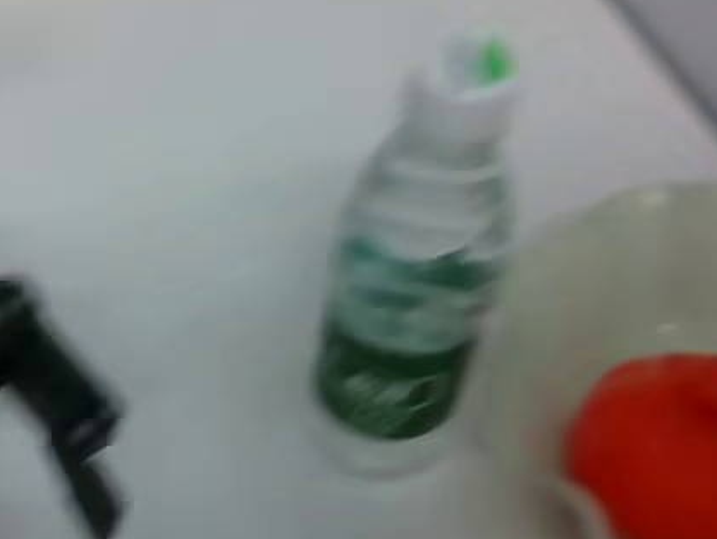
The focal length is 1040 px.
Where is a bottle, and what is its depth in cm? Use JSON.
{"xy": [413, 328], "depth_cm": 35.3}
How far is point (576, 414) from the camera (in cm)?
41.9
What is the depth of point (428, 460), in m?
0.426
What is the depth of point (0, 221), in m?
0.512
